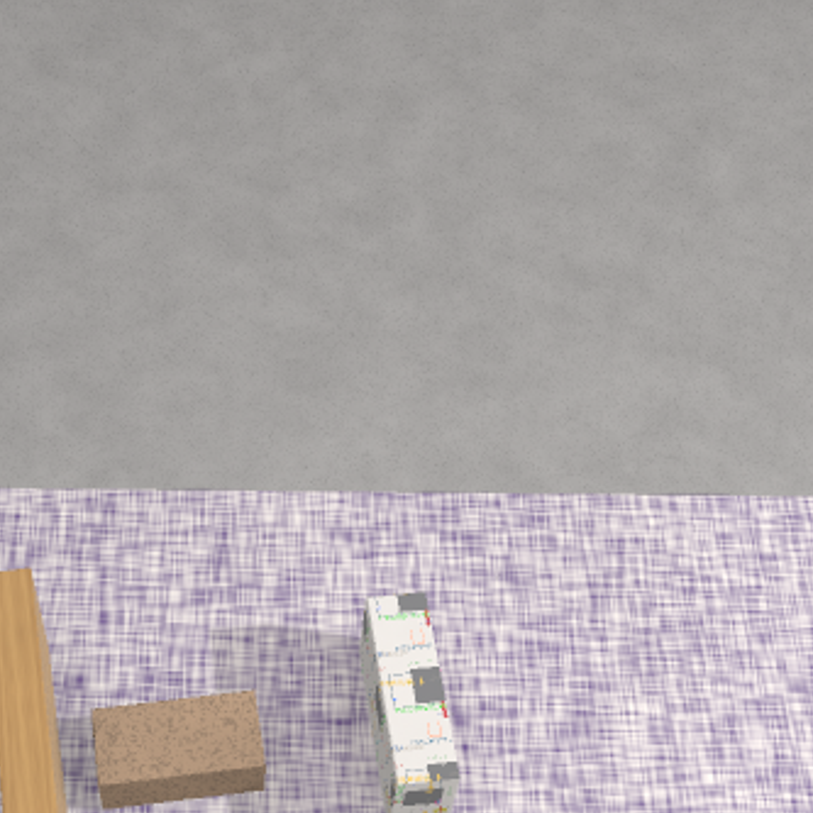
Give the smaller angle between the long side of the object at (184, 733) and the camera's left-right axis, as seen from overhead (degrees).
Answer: roughly 10 deg
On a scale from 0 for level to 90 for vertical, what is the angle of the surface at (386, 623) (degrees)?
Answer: roughly 1 deg
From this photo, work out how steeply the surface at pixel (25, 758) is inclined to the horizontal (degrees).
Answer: roughly 0 deg
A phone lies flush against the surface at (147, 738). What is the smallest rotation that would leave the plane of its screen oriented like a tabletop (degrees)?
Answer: roughly 0 deg
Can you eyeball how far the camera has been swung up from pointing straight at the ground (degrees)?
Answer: roughly 36 deg
